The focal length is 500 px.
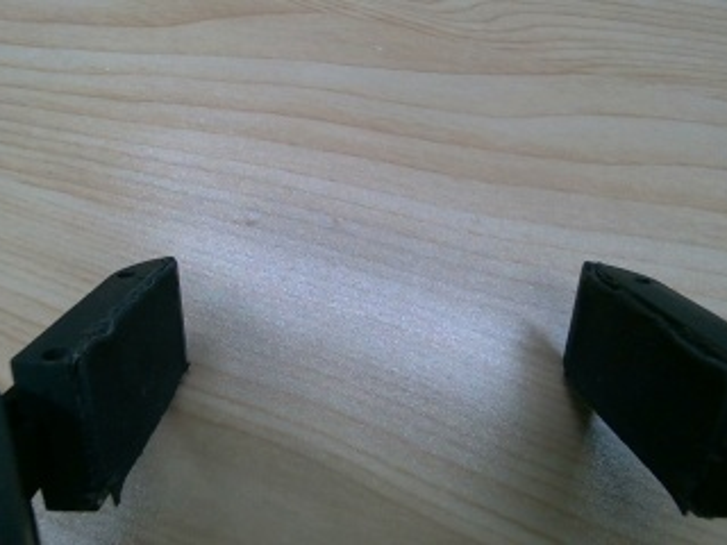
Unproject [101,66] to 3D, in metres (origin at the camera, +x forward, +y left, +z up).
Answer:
(0.137, 0.076, 0.059)

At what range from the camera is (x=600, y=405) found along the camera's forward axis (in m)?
0.085

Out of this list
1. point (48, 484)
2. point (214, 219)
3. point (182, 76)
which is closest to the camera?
point (48, 484)

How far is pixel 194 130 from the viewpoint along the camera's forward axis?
128 millimetres

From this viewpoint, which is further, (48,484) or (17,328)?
(17,328)

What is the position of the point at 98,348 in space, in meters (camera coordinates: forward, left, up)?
(0.059, 0.033, -0.009)

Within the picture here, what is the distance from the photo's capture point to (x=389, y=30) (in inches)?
5.88

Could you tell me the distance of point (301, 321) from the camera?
0.345 ft

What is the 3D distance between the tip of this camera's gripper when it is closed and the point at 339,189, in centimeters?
2.9

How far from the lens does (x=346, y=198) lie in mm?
120

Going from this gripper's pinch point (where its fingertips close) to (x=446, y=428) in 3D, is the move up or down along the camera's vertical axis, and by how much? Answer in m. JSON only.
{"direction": "down", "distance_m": 0.024}

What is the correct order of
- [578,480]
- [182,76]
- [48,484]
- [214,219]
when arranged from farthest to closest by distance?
[182,76] > [214,219] > [578,480] > [48,484]

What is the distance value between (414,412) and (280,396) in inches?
1.05

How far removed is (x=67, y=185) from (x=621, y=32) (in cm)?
16.4

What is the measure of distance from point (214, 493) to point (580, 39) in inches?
6.18

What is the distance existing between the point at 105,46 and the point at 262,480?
0.427 ft

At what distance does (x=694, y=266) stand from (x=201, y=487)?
0.116m

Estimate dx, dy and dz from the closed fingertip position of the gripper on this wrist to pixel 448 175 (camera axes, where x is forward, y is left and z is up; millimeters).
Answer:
(12, -19, 31)

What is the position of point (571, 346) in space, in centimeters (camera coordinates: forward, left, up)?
(9.6, -3.9, -1.4)

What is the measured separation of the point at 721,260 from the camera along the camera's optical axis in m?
0.118

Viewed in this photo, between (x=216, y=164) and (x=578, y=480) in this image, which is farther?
(x=216, y=164)

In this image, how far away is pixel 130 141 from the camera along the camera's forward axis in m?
0.125

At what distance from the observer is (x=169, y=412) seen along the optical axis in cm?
9.5

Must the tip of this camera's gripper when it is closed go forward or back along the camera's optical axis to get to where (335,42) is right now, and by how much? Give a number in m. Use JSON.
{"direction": "forward", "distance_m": 0.033}

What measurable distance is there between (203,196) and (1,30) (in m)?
0.092

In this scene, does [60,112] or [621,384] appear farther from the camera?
[60,112]

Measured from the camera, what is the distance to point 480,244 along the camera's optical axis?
11.7cm
